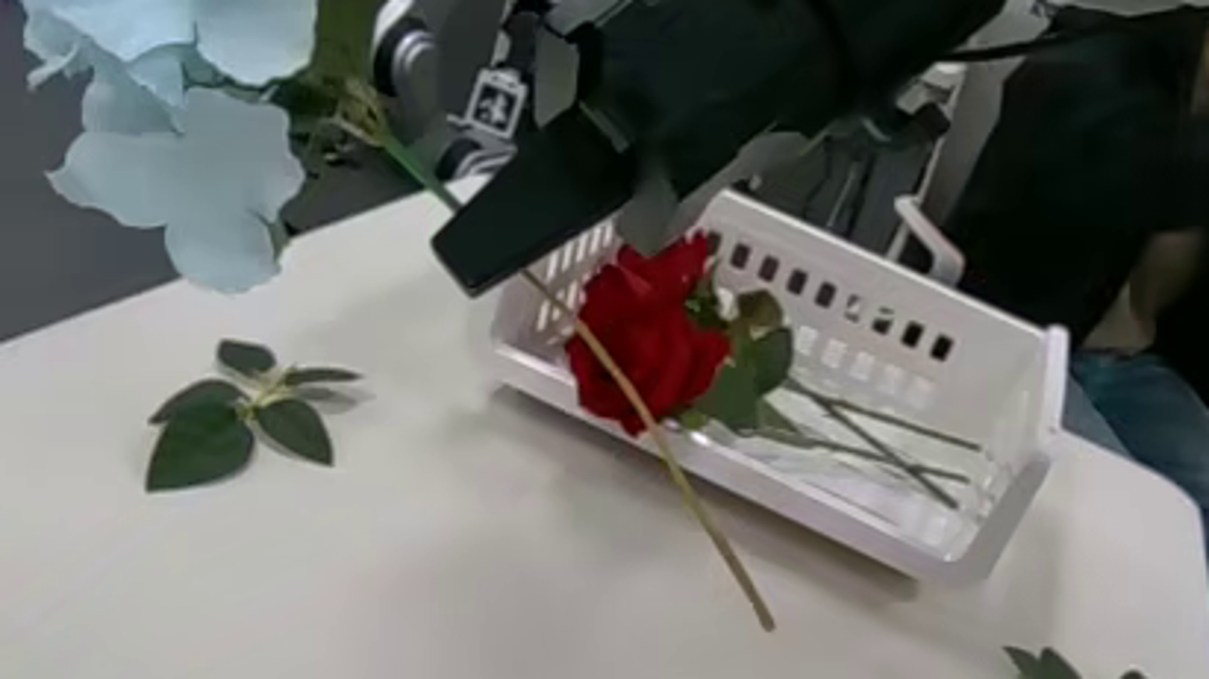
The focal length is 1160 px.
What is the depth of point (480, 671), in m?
0.546
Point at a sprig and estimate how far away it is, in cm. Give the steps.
Position in the image: (207, 427)
Opposite edges: (153, 423), (336, 394)
Apparent size = √((336 - 153)² + (423 - 394)²) = 185 px
Actual size ≈ 10.9 cm
Distance = focal length × actual size / apparent size = 1160 × 10.9 / 185 = 68.3 cm
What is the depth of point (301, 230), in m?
2.200
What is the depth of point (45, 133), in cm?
270.4
